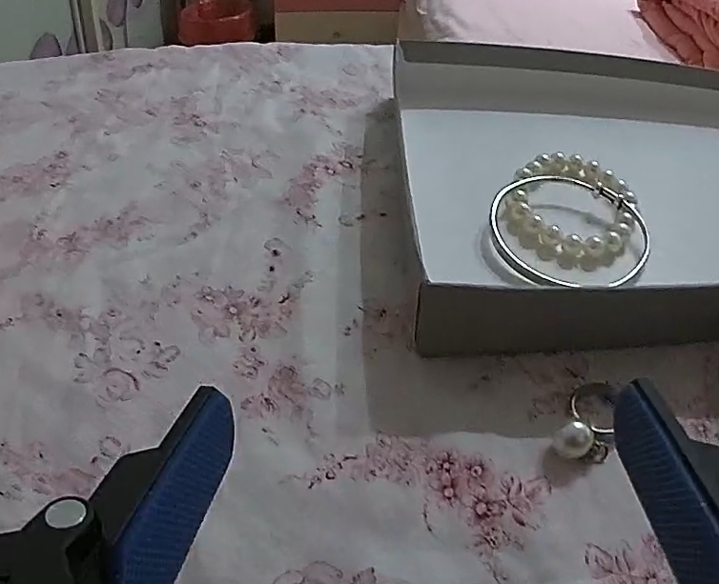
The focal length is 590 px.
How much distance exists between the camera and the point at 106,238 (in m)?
0.249

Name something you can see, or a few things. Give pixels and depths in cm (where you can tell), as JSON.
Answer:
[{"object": "clear bangle", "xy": [570, 227]}, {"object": "floral tablecloth", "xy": [46, 284], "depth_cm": 22.8}, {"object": "pearl ring", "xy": [582, 434]}, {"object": "grey tray", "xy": [704, 320], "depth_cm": 19.2}]

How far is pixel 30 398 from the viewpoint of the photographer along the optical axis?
0.187m

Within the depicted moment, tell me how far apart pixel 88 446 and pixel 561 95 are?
0.319 meters

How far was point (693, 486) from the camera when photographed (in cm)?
7.7

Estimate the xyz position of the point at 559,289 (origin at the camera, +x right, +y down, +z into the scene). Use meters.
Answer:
(0.063, 0.000, 0.179)

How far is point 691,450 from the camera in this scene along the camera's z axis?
0.083m

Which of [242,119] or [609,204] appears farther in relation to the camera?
[242,119]

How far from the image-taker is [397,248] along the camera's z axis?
246 mm

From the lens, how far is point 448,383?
198mm

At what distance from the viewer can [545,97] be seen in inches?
13.22

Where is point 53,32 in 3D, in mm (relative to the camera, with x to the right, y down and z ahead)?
(-767, -604, 1198)

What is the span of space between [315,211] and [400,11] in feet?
5.910

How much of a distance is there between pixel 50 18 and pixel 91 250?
4.213ft

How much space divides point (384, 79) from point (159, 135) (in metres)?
0.149

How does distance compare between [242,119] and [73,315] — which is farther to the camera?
[242,119]

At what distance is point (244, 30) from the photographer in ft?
6.005

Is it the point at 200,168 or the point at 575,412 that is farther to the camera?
the point at 200,168
